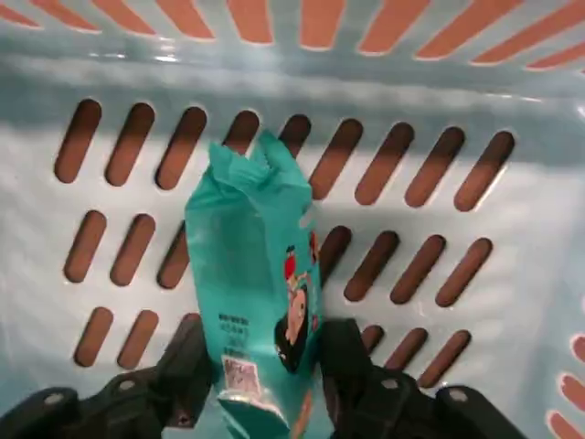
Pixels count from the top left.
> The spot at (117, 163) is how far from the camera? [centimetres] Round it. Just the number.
15
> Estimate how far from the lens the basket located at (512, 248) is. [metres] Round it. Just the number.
0.16
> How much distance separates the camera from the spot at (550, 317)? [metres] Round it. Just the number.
0.16
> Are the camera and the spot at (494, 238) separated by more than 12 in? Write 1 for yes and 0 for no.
0
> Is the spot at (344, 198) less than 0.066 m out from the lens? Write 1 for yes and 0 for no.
0
